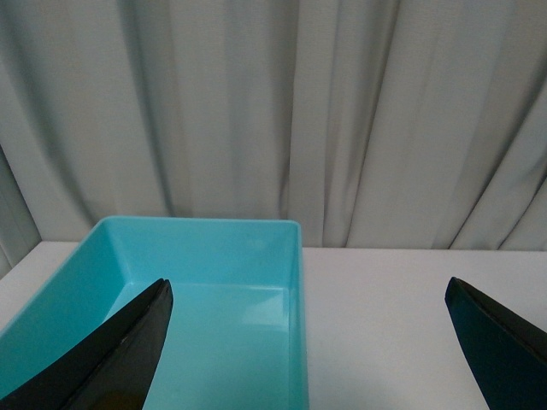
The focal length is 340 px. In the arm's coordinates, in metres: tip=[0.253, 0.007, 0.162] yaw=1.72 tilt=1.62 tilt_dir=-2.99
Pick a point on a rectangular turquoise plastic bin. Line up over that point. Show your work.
Rectangular turquoise plastic bin: at (234, 354)
Going straight down, the gripper lands: below the image
Error right in the image: about -0.045 m
Error up in the image: about 0.177 m
Image right, in the arm's axes = (cos(yaw), sin(yaw)) = (cos(1.72), sin(1.72)) = (-0.149, 0.989)
Image up, in the arm's axes = (-sin(yaw), cos(yaw)) = (-0.989, -0.149)
Move = error right * image right + error up * image up = -0.045 * (-0.149, 0.989) + 0.177 * (-0.989, -0.149) = (-0.168, -0.071) m
Target = tip + move = (0.253, 0.007) + (-0.168, -0.071) = (0.085, -0.064) m
Length of the move = sqrt((-0.168)^2 + (-0.071)^2) = 0.182 m
Lined up before the move (within 0.02 m)? 0.182 >= 0.02, so no
